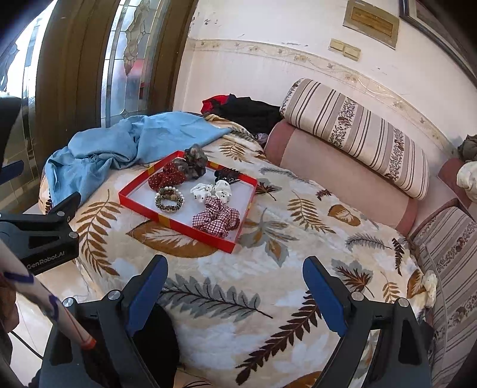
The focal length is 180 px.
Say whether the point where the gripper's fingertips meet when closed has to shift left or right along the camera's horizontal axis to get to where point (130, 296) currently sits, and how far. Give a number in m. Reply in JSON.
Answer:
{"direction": "left", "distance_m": 0.051}

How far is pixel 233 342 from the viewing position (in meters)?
0.209

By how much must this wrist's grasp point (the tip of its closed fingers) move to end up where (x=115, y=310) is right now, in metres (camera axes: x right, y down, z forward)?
(-0.054, 0.010, -0.071)

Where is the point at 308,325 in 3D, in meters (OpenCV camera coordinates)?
(0.124, 0.203, 0.245)

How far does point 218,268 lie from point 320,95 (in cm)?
78.9

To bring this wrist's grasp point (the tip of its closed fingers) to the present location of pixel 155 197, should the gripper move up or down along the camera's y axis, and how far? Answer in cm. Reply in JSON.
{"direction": "up", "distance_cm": 5.5}

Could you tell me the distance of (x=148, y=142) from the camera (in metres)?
0.515

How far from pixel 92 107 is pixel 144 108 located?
1.337 feet

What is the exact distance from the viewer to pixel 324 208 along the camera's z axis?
0.551m

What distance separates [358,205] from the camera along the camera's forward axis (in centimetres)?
65.0

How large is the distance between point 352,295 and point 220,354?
0.717 ft

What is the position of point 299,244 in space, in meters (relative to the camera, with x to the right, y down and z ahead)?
(0.150, 0.089, 0.407)

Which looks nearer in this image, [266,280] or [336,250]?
[266,280]

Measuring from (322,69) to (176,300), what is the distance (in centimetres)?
113.6

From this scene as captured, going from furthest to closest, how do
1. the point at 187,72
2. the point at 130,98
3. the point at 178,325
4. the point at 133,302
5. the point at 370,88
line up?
the point at 187,72 → the point at 130,98 → the point at 370,88 → the point at 178,325 → the point at 133,302

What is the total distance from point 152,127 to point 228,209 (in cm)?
51.0

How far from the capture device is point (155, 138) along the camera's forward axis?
1.886 ft

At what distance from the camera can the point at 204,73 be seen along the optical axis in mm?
1055

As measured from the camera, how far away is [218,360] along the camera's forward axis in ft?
0.605

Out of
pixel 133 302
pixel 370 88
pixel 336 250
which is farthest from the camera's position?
pixel 370 88

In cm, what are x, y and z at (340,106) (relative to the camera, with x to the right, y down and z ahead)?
(45.6, -43.0, 61.0)

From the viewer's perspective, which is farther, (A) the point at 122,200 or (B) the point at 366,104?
(B) the point at 366,104

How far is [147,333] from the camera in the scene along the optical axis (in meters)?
0.187

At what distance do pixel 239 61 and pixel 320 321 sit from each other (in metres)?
1.297

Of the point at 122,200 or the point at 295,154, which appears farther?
the point at 295,154

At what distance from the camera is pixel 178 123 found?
742 mm

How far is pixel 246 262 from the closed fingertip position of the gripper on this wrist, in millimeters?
211
